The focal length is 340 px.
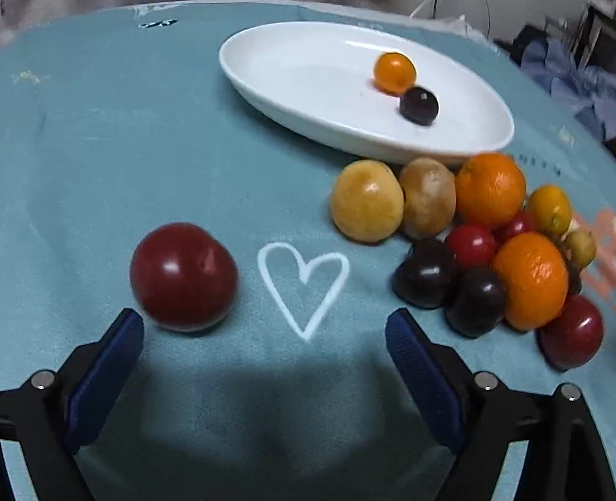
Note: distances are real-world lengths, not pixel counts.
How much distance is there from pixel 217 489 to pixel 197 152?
0.177 m

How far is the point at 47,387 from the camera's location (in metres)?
0.059

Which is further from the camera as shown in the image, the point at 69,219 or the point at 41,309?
the point at 69,219

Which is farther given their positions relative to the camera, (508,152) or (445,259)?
(508,152)

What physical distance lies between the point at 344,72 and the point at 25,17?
44.05 inches

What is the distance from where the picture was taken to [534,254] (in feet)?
0.419

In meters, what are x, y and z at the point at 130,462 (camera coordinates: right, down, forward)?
(-0.058, 0.076, 0.087)

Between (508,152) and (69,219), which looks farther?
(508,152)

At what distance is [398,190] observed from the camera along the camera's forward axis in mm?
153

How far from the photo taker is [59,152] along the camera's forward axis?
167mm

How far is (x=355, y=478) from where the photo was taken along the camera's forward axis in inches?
3.90

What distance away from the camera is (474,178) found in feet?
0.515

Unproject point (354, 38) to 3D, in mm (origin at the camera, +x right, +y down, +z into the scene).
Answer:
(59, -233, 318)

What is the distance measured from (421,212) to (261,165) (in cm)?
9.5

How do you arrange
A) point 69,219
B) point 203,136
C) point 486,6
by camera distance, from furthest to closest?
point 486,6 > point 203,136 > point 69,219

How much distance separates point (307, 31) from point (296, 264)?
0.926 feet

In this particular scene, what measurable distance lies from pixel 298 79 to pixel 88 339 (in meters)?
0.252

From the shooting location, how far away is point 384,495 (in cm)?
9.6

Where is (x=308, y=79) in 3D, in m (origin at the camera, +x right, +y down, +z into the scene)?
(0.004, -0.148, 0.265)

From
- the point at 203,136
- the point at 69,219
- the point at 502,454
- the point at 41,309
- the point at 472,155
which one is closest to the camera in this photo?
the point at 502,454

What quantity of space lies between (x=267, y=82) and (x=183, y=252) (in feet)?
0.652

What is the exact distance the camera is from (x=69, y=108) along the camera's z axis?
0.197 metres

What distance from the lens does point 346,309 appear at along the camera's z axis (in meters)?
0.142
